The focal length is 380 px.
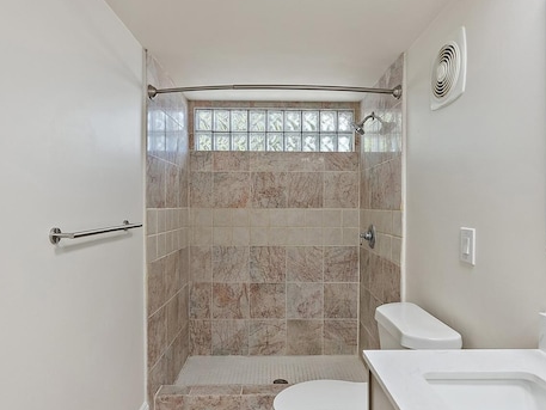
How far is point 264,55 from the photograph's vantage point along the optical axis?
7.00ft

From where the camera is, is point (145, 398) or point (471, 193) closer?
point (471, 193)

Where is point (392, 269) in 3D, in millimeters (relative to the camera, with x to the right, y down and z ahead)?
(701, 379, 2197)

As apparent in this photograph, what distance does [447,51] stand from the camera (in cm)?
152

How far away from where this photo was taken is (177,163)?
2.73 meters

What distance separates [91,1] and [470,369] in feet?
5.72

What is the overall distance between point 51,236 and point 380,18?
159cm

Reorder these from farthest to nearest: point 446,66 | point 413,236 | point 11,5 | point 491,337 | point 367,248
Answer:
point 367,248 > point 413,236 > point 446,66 > point 491,337 > point 11,5

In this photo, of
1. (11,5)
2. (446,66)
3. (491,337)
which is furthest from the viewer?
(446,66)

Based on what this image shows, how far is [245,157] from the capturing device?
3.09 meters

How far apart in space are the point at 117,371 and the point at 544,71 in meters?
1.93

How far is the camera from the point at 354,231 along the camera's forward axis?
311cm

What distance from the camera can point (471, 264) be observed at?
4.46ft

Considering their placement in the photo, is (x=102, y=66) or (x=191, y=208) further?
(x=191, y=208)

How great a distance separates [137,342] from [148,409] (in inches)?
17.3

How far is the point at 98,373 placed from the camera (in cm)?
150

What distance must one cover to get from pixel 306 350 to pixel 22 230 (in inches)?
99.9

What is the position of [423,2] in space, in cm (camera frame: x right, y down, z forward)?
(63, -84, 157)

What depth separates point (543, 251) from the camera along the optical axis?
102 centimetres

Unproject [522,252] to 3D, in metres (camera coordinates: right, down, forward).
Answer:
(0.73, 0.14, 1.09)

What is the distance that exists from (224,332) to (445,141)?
2.29 meters

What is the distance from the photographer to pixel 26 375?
1065mm

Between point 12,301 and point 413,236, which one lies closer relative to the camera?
point 12,301
